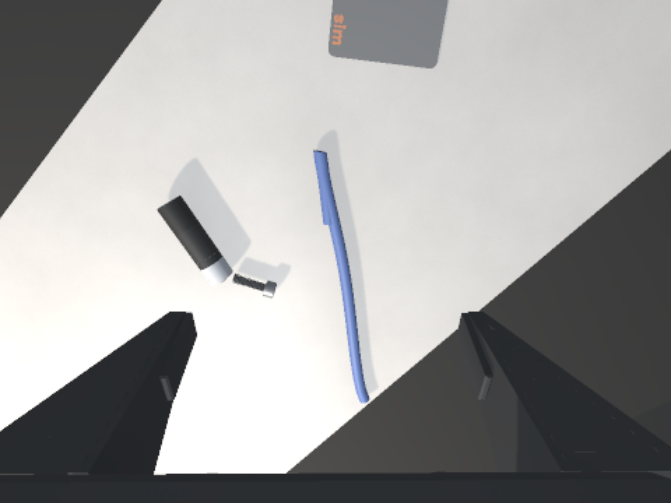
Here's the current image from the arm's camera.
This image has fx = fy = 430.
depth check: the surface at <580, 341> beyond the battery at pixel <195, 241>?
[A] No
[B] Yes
[B] Yes
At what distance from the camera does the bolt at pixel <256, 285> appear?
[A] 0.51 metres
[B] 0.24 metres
[B] 0.24 metres
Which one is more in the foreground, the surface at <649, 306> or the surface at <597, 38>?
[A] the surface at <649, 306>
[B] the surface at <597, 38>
[B] the surface at <597, 38>
